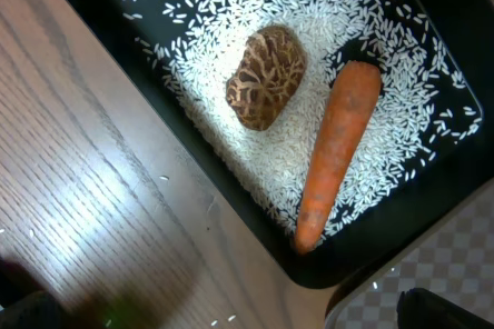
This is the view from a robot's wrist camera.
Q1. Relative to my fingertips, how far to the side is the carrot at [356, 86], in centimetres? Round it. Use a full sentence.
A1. To line the gripper up with the carrot at [356, 86], it needs to move 8 centimetres right.

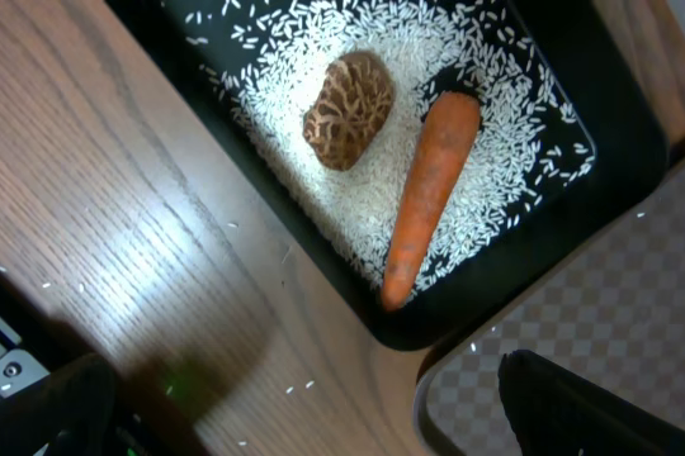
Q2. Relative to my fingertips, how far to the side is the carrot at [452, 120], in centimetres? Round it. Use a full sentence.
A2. To line the gripper up with the carrot at [452, 120], it needs to move 8 centimetres right.

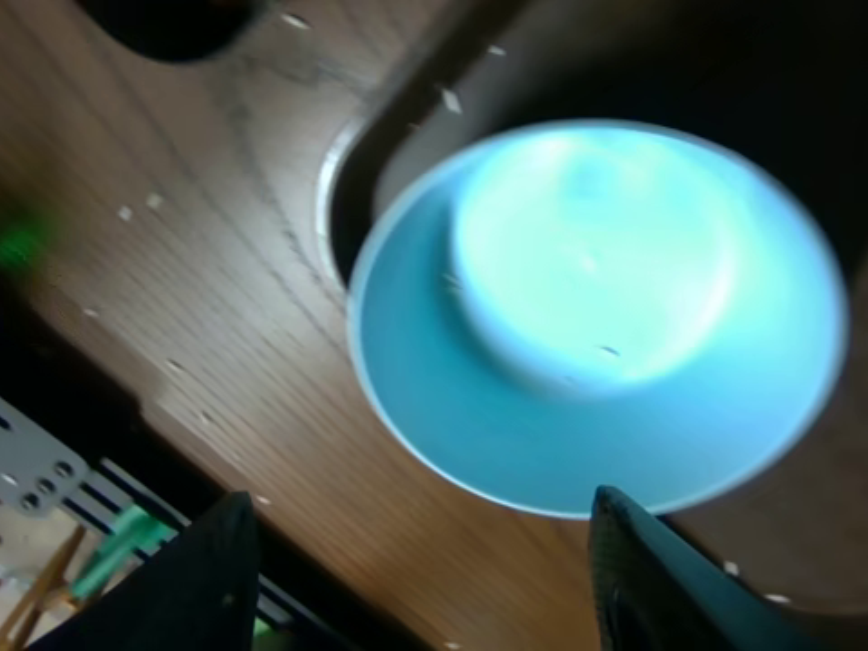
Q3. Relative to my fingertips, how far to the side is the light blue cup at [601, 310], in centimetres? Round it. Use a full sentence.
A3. To line the gripper up with the light blue cup at [601, 310], it needs to move 6 centimetres right.

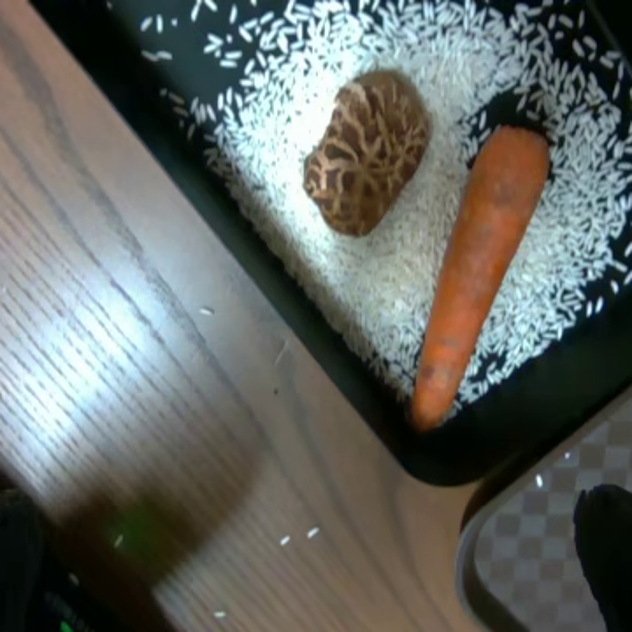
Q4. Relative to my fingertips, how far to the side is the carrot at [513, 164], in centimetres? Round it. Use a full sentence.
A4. To line the gripper up with the carrot at [513, 164], it needs to move 8 centimetres right.

